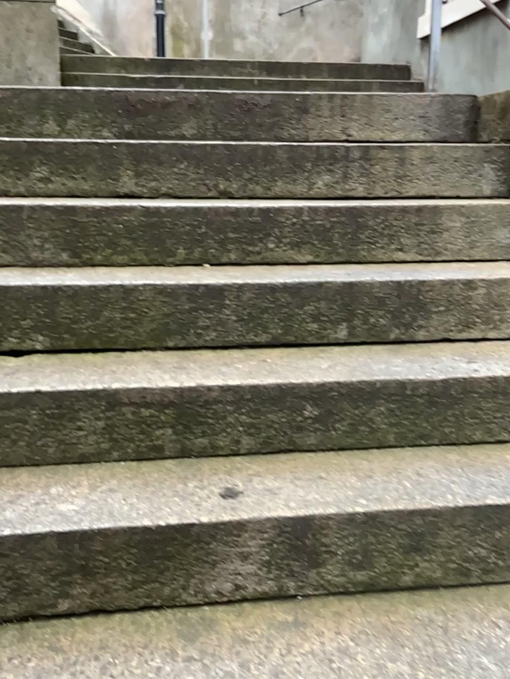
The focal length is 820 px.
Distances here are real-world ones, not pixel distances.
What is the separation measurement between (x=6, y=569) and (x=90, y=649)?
0.65 ft

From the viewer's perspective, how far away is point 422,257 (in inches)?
88.6

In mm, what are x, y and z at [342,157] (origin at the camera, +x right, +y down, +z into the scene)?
(280, -582, 2652)

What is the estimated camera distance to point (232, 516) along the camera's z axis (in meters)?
1.45

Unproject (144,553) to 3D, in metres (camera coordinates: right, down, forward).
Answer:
(-0.19, 0.37, 1.40)

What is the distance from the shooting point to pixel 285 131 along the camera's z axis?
9.16 feet

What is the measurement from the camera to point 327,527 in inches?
57.3

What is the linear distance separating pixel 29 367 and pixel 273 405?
1.80ft

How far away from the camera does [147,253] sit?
2.15 metres

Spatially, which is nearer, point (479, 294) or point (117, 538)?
point (117, 538)

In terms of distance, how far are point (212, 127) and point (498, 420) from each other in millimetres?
1484

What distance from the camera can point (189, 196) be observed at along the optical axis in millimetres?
2358

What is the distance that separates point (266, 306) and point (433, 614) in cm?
86

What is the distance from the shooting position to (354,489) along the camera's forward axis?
156cm

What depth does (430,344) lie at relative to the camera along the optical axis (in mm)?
2070

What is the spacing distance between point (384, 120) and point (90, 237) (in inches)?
49.9

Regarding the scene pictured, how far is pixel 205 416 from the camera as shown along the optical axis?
5.59 feet

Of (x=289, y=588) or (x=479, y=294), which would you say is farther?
(x=479, y=294)

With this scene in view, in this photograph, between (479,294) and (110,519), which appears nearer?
(110,519)

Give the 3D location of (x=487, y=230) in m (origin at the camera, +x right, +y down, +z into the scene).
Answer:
(0.67, -0.32, 2.39)

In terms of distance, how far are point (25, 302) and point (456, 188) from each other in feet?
4.58
